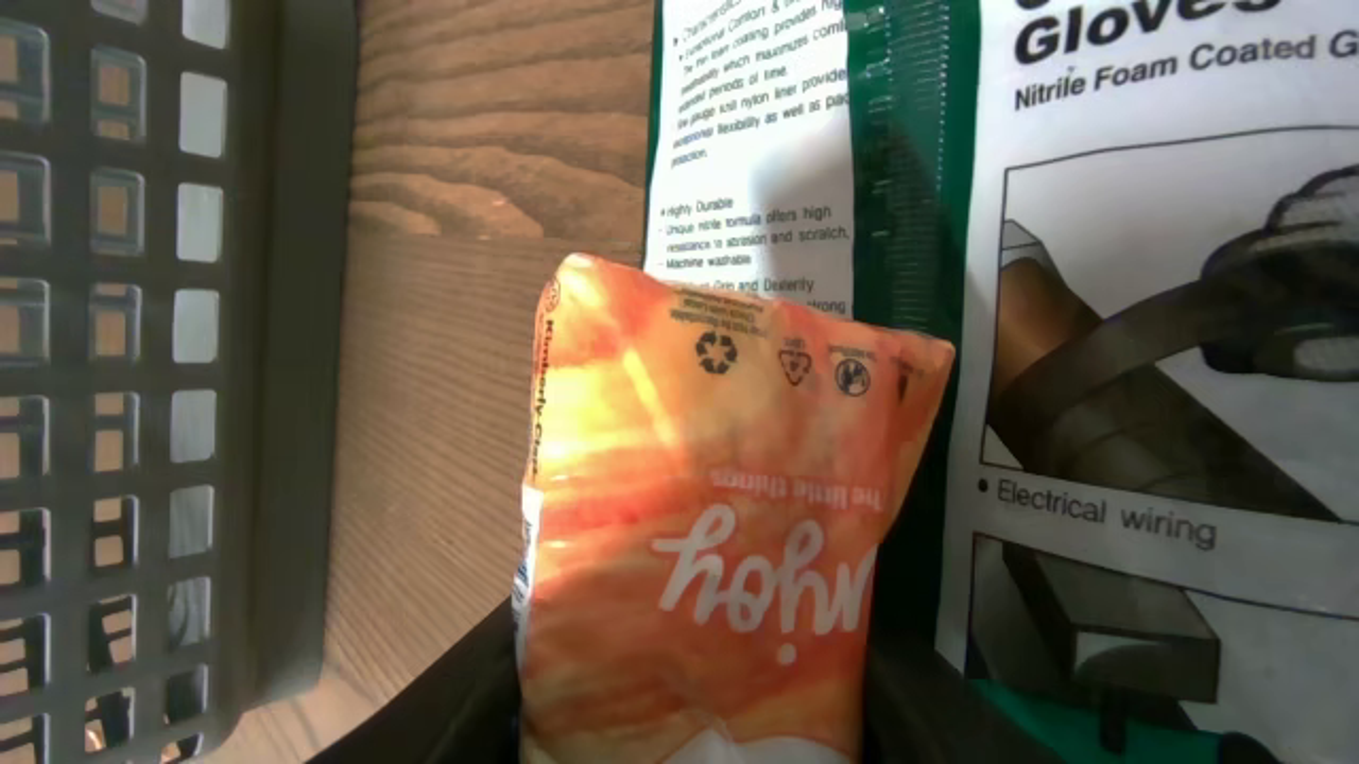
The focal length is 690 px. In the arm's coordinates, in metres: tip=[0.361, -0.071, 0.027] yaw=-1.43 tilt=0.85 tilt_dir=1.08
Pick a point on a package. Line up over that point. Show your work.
Package: at (733, 410)
Going straight down, the gripper lands at: (783, 588)
Offset right in the image ≈ 0.021 m (measured parallel to the ground, though from here the point appears left of the landing spot)
Offset up in the image ≈ 0.031 m
Image right, in the arm's axes = (cos(yaw), sin(yaw)) = (cos(-1.43), sin(-1.43)) = (0.140, -0.990)
Image up, in the arm's axes = (-sin(yaw), cos(yaw)) = (0.990, 0.140)
Move = offset right × image right + offset up × image up = 0.021 × (0.140, -0.990) + 0.031 × (0.990, 0.140) = (0.034, -0.016) m
Goal = tip + move = (0.361, -0.071) + (0.034, -0.016) = (0.395, -0.087) m
Distance to move = √(0.034² + (-0.016)²) = 0.038 m
Lined up before the move (within 0.02 m)? 0.038 ≥ 0.02, so no
